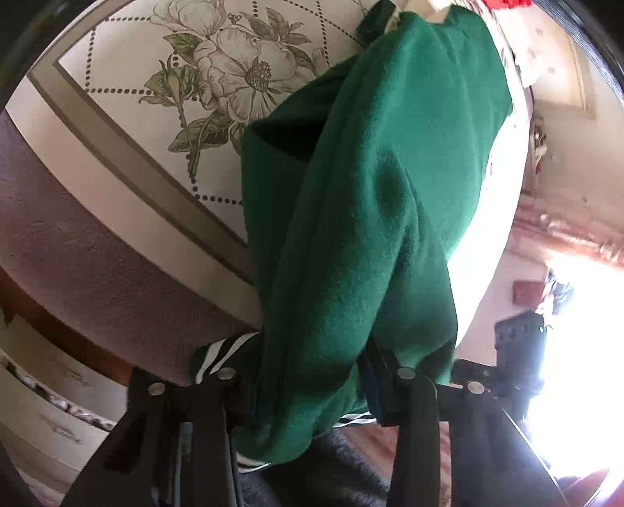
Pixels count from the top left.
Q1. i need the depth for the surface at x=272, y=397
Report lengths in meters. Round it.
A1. 0.08 m, roughly.

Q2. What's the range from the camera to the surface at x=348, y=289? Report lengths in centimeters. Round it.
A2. 8 cm, roughly.

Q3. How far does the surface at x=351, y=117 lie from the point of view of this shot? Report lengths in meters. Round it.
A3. 0.08 m.

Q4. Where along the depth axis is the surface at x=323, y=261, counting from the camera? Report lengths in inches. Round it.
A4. It's roughly 3 in from the lens.

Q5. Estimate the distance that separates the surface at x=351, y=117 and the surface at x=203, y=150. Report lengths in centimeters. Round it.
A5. About 9 cm, straight-line.

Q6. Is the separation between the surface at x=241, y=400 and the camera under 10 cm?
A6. yes

